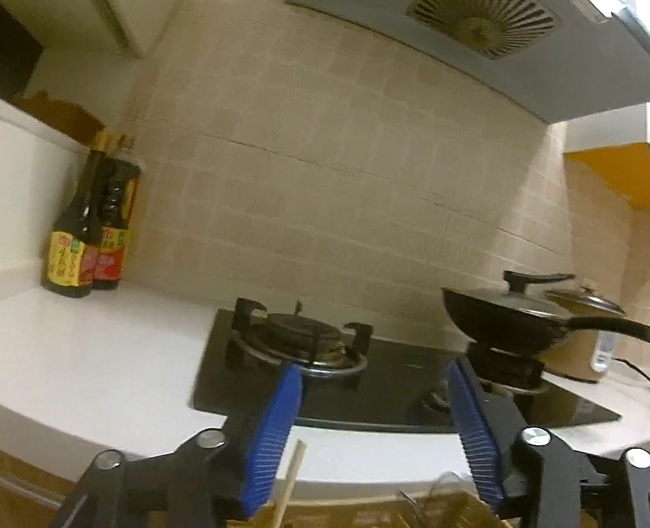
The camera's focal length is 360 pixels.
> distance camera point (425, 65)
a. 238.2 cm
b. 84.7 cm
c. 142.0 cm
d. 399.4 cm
b
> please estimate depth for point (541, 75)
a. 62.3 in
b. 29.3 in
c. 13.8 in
b
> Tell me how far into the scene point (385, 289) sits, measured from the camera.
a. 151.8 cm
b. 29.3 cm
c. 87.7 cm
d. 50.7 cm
c
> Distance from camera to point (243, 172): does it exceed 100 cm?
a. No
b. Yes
a
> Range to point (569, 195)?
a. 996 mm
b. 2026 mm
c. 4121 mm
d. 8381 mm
a
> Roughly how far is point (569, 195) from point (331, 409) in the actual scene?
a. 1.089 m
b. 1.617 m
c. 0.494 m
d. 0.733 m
a
